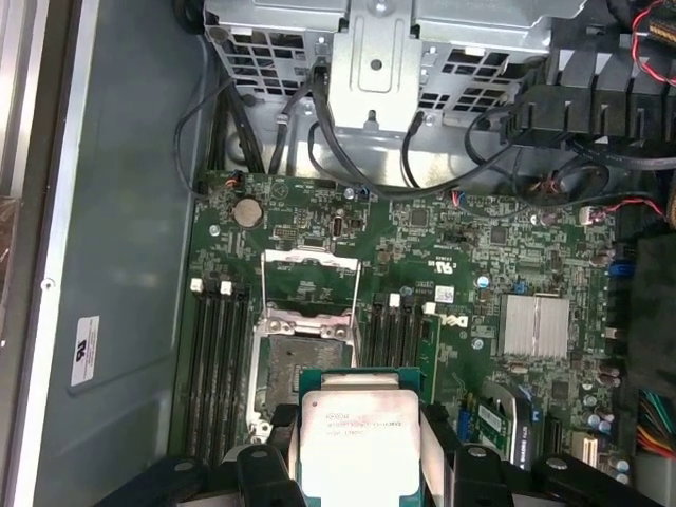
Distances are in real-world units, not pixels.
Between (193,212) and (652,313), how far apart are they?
1.012 feet

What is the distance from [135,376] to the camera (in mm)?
242

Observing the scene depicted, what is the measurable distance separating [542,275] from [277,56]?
23.4 centimetres

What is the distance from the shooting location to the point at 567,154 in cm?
29.7

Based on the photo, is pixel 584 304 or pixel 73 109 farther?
pixel 584 304

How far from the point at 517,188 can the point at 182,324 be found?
0.848 feet

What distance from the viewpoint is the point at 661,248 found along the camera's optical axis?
0.834 feet

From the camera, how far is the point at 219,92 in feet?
0.96

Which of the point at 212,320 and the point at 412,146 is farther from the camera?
the point at 412,146

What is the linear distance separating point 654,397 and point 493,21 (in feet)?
0.82

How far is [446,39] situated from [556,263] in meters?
0.17

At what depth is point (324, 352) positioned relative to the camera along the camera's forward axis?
294 millimetres

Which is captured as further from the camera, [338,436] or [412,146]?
[412,146]

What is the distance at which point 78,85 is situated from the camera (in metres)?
0.16

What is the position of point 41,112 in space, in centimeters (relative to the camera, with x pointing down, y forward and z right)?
(-5.5, 15.5, -11.0)

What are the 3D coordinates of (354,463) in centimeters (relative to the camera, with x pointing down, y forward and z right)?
(7.3, 14.9, 0.7)

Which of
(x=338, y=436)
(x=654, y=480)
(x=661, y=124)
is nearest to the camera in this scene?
(x=338, y=436)

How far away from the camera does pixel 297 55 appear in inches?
10.13

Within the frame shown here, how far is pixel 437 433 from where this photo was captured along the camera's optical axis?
0.13 m

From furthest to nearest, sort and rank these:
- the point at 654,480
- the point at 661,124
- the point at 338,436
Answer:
the point at 654,480 → the point at 661,124 → the point at 338,436

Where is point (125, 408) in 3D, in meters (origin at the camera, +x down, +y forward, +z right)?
(0.084, 0.233, -0.118)

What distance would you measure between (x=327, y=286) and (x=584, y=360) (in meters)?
0.19

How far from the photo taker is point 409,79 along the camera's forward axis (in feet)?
0.74
